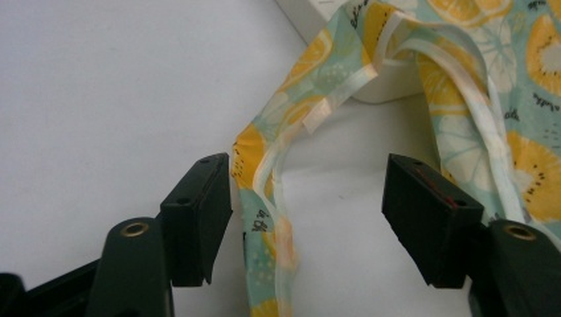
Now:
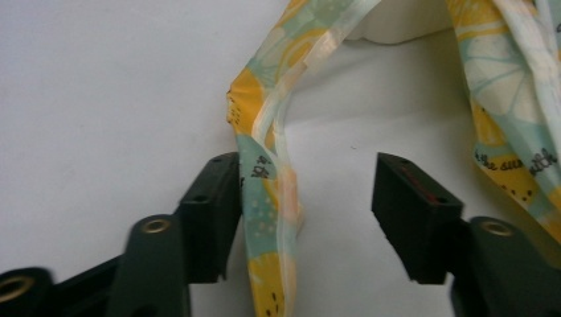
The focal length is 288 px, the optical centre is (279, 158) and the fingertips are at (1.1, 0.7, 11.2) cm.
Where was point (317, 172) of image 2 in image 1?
[310, 219]
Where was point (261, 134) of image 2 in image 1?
[261, 182]
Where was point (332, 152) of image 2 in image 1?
[324, 201]
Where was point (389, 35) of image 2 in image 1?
[373, 97]
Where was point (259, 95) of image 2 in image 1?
[261, 148]
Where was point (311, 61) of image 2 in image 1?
[309, 122]
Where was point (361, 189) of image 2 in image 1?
[349, 236]
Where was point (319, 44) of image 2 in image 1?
[317, 108]
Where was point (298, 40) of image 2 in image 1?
[299, 104]
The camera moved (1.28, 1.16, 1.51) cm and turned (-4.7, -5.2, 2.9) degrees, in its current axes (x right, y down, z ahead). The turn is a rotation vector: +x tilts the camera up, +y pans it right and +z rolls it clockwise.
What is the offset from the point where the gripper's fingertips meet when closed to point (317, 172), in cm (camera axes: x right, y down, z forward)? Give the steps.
Match in image 1: (310, 219)
Lens distortion: small
Without the rotation = (310, 219) rotated by (4.7, 5.2, -2.9) degrees = (339, 193)
Shift in x = 339 - 317 = 22 px
Pixels from centre = 339 - 279 = 60 px
Depth = (focal length * move right - pixels from centre * move ahead) / shift = (288 * 1.28 - 60 * 1.51) / 22 = (368.64 - 90.6) / 22 = 278.04 / 22 = 12.6 cm
Right of the camera = (x - centre x) * depth / focal length = (317 - 279) * 12.6 / 288 = 1.7 cm
Down from the camera = (y - centre y) * depth / focal length = (172 - 158) * 12.6 / 288 = 0.6 cm
Offset = (right, down, depth) - fingertips = (1.7, 0.6, 12.6) - (1.1, 0.7, 11.2) = (0.6, -0.1, 1.4) cm
Between the fingers? maybe
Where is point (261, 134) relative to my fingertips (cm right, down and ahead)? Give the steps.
Match in image 1: (261, 182)
Lens distortion: small
Without the rotation = (261, 182) rotated by (4.7, 5.2, -2.9) degrees = (288, 159)
Shift in x = 288 - 261 = 27 px
Pixels from centre = 288 - 279 = 9 px
Depth = (focal length * move right - pixels from centre * move ahead) / shift = (288 * 1.28 - 9 * 1.51) / 27 = (368.64 - 13.59) / 27 = 355.05 / 27 = 13.2 cm
Right of the camera = (x - centre x) * depth / focal length = (261 - 279) * 13.2 / 288 = -0.8 cm
Down from the camera = (y - centre y) * depth / focal length = (134 - 158) * 13.2 / 288 = -1.1 cm
Offset = (right, down, depth) - fingertips = (-0.8, -1.1, 13.2) - (1.1, 0.7, 11.2) = (-1.9, -1.8, 2.0) cm
Between the fingers? no
